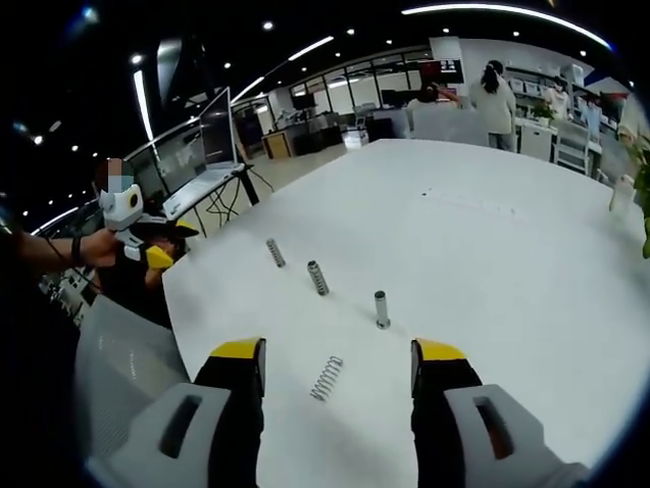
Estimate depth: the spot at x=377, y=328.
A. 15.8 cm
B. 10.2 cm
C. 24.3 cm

C. 24.3 cm

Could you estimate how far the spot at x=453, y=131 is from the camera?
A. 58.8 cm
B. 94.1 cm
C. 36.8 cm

B. 94.1 cm

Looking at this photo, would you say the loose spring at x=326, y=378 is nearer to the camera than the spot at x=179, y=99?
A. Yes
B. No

A. Yes

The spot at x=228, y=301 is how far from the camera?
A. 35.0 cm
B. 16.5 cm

A. 35.0 cm

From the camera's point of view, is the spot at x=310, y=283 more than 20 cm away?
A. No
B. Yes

B. Yes

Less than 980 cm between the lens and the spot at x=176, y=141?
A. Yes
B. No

A. Yes

